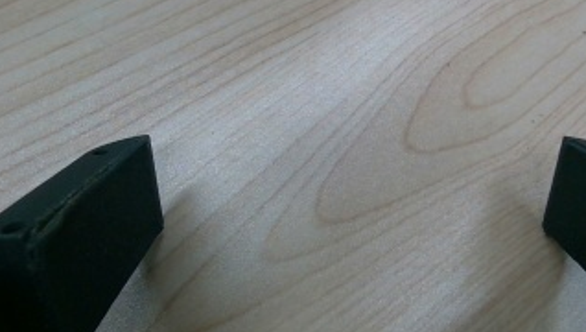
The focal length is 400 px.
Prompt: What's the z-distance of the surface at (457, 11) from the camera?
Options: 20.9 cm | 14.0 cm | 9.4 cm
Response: 14.0 cm

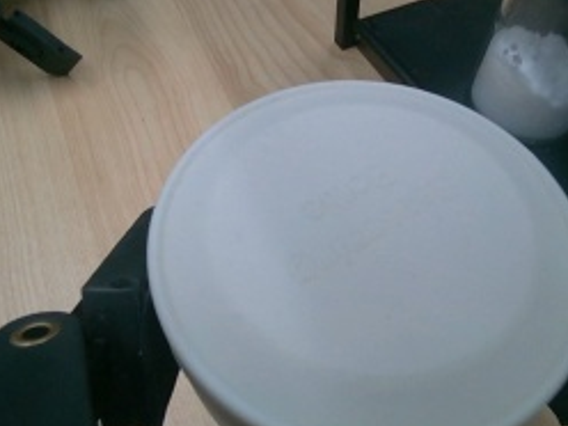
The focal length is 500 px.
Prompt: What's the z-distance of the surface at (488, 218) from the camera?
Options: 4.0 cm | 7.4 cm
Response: 7.4 cm

